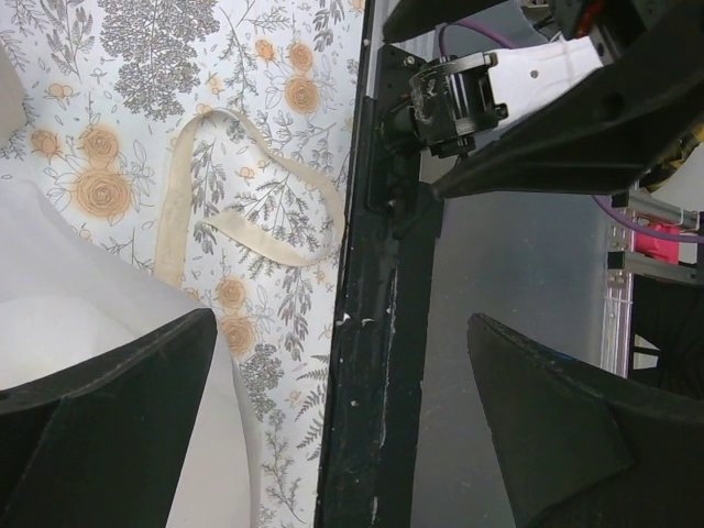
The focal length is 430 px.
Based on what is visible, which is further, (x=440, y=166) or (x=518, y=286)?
(x=518, y=286)

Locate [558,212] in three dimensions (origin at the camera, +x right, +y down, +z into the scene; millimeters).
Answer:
(332, -85, 663)

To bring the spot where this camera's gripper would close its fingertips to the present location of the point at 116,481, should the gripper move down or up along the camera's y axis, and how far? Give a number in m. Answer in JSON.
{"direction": "down", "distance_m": 0.025}

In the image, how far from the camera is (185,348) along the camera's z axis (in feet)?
0.41

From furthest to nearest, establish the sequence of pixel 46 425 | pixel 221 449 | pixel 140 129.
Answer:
1. pixel 221 449
2. pixel 140 129
3. pixel 46 425

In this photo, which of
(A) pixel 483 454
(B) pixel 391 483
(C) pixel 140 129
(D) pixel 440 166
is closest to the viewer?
(C) pixel 140 129

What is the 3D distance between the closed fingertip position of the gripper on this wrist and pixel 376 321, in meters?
0.36

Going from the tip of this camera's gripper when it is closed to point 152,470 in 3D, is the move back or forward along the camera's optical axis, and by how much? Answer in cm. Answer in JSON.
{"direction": "back", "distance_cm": 4.7}

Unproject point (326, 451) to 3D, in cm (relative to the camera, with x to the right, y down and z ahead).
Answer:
(-1.9, 20.1, 47.2)

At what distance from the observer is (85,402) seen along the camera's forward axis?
76mm

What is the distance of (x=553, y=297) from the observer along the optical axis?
2.157 ft

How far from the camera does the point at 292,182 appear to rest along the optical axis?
45.0cm

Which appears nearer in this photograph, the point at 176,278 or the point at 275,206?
the point at 176,278

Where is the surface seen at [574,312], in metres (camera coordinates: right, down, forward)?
(0.368, 0.072, 0.682)

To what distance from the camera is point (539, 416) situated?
0.10 m

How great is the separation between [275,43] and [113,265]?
0.27 metres

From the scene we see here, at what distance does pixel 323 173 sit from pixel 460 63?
17.3cm

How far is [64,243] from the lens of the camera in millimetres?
352

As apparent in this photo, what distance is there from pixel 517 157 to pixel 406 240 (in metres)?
0.36

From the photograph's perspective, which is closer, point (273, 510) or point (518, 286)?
point (273, 510)

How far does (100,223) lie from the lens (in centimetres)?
36.5

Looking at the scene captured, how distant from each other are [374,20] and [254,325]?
1.232 ft

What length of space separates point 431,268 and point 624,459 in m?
0.48

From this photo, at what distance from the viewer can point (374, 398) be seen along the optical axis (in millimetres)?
499

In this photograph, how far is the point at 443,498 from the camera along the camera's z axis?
1.800ft

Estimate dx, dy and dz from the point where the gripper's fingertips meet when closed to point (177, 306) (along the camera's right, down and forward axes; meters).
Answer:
(-0.150, 0.017, 0.245)

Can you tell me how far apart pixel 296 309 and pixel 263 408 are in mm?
105
